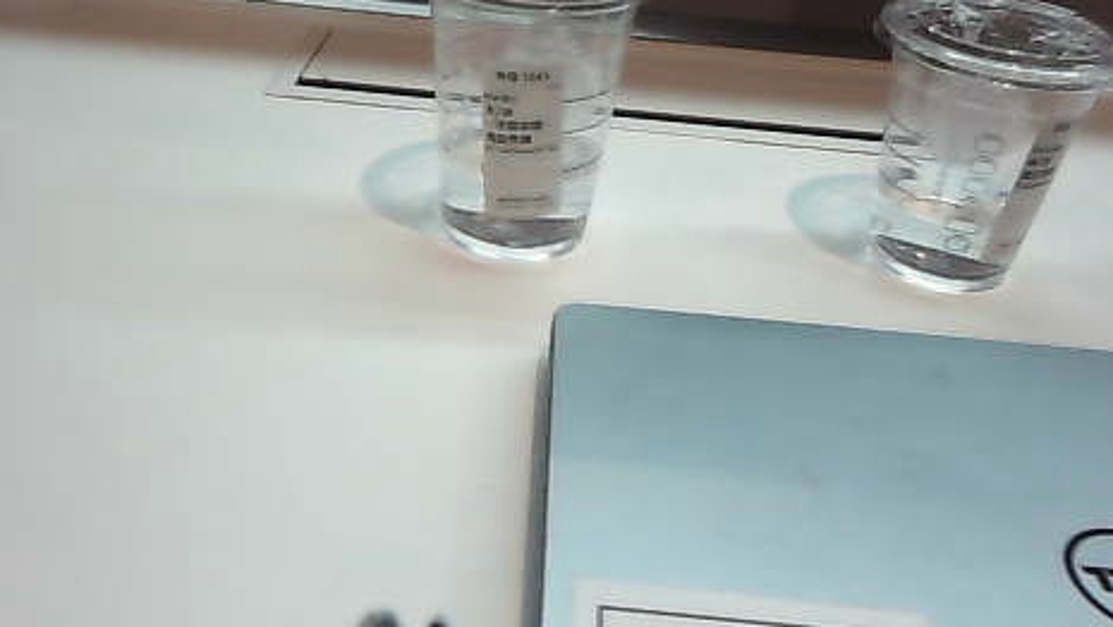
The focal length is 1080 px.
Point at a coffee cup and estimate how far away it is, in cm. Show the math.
Pixel: (987, 144)
Endpoints: (876, 248), (1036, 0)
Size in the image = √((1036 − 876)² + (248 − 0)²) = 295 px
True size ≈ 12.0 cm
Distance = focal length × true size / size in the image = 1080 × 12.0 / 295 = 43.9 cm
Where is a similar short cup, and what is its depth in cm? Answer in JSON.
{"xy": [527, 96], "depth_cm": 41.3}
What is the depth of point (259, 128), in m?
0.55
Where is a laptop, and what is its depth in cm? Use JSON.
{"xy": [882, 463], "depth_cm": 33.1}
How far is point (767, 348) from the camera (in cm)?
37.7
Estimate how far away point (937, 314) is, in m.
0.45
